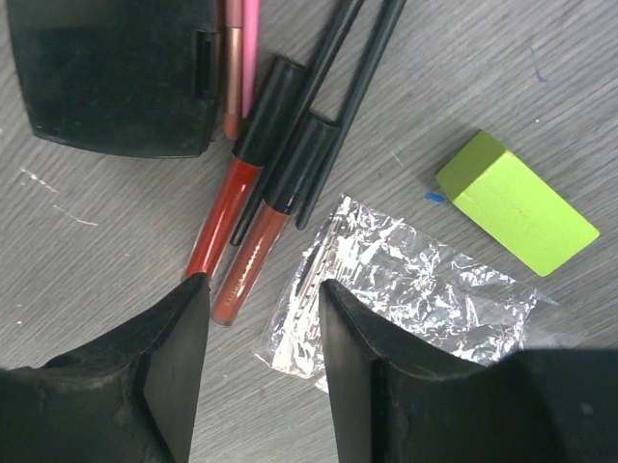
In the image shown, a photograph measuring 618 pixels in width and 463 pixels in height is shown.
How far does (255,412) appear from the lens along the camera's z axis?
233 mm

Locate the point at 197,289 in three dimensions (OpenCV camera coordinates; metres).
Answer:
(-0.034, 0.018, 0.123)

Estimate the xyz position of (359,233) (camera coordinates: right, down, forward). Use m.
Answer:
(0.021, 0.001, 0.181)

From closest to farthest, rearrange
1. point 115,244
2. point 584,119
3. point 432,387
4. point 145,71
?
1. point 432,387
2. point 145,71
3. point 584,119
4. point 115,244

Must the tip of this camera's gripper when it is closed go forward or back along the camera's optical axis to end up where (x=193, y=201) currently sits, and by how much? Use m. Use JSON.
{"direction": "forward", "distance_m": 0.026}

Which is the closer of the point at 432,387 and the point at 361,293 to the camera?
the point at 432,387

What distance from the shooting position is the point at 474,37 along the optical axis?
0.484 feet

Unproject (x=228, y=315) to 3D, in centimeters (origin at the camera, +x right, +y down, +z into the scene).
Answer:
(-3.7, 3.9, 18.9)

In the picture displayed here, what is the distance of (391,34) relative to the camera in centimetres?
14.7

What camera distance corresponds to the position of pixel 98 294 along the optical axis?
195 millimetres

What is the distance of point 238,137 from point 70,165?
7.5 cm

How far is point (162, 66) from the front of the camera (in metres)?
0.131

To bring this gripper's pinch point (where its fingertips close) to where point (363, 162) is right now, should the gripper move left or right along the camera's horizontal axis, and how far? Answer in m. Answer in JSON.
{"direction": "right", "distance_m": 0.038}

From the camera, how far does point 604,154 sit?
167 millimetres

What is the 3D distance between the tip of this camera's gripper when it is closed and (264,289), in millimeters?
47

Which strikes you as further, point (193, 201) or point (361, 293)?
point (361, 293)

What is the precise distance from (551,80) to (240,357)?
7.05 inches

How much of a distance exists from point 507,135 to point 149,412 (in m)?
0.154

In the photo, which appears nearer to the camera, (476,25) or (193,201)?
(476,25)

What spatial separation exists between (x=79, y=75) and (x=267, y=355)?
0.144 m

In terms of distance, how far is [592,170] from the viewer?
6.69 inches

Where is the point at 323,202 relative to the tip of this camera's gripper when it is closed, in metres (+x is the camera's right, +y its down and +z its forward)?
(0.023, -0.032, 0.026)

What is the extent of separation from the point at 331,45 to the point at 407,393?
123mm

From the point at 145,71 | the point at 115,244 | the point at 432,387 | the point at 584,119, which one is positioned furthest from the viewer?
the point at 115,244

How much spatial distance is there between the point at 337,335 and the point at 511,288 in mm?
122

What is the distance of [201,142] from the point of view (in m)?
0.143

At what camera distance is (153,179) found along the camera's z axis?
0.169 meters
